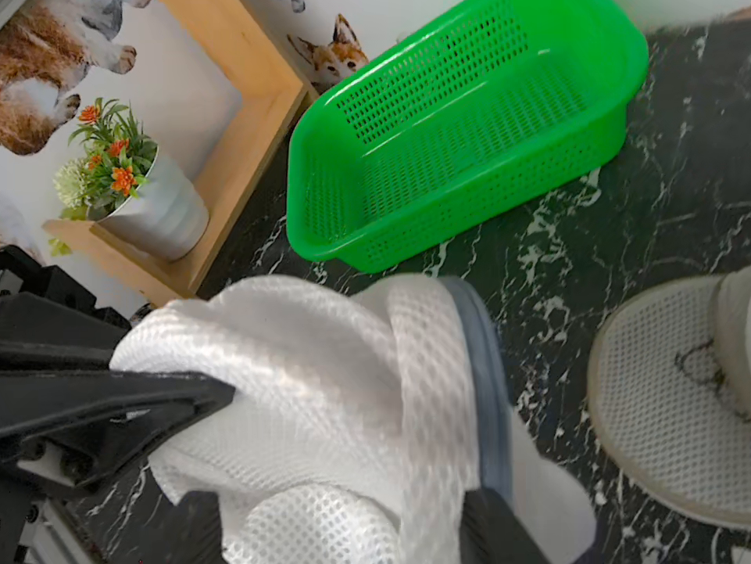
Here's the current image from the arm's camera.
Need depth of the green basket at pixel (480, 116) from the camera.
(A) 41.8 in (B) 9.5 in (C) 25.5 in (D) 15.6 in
C
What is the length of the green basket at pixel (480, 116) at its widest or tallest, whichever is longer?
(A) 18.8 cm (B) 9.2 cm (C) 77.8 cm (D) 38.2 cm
D
